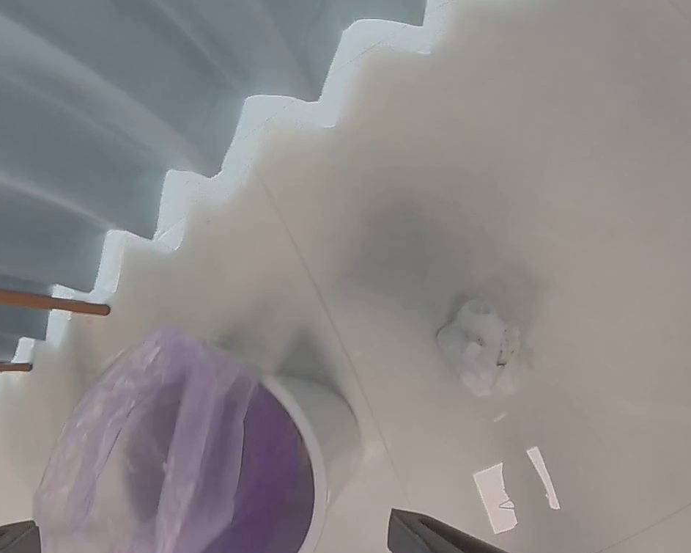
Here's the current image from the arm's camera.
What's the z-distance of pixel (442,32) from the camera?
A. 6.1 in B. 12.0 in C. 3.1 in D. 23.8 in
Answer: D
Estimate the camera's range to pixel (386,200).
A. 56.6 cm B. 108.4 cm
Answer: A
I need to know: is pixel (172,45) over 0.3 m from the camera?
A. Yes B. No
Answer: A
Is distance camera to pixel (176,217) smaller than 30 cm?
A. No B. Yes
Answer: A
